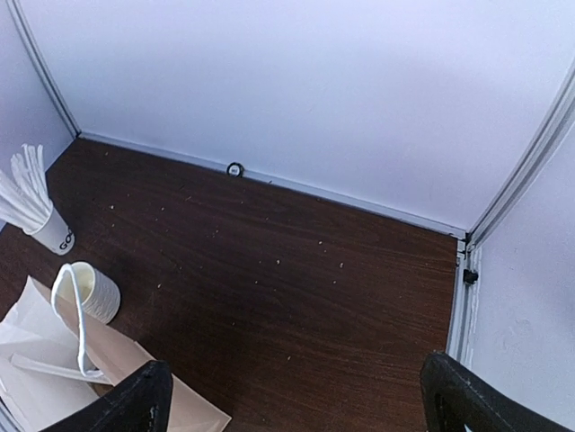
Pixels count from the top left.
Which one is farther, camera-wise: the point at (269,16) or the point at (123,249)?
the point at (123,249)
Report the depth value at the point at (89,64). Round it. Spell it out.
fifty-eight centimetres
How far is the point at (269,16) located from the point at (406,18)? Round it. Spell it out.
twenty centimetres
Is the gap between the camera and the point at (406,18) smaller than 80 centimetres? (yes/no)
yes
Order the point at (364,244) and the point at (552,166) by distance to the camera: which is closest?
the point at (552,166)
